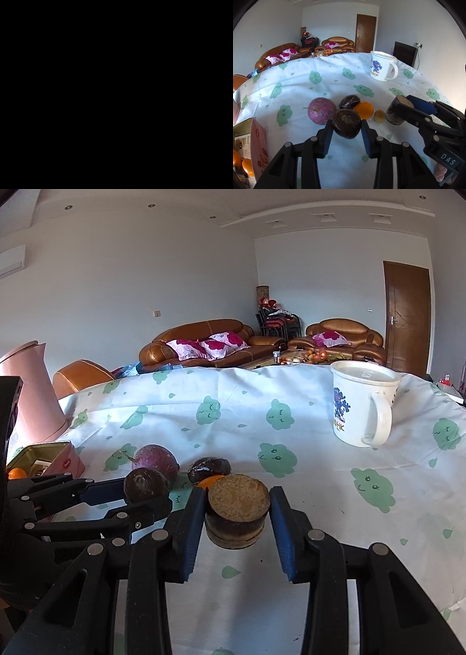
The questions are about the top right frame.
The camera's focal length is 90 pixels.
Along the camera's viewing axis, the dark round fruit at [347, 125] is 10.3 cm out.
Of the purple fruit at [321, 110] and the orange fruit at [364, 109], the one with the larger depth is the orange fruit.
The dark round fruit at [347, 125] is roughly 3.7 cm across.
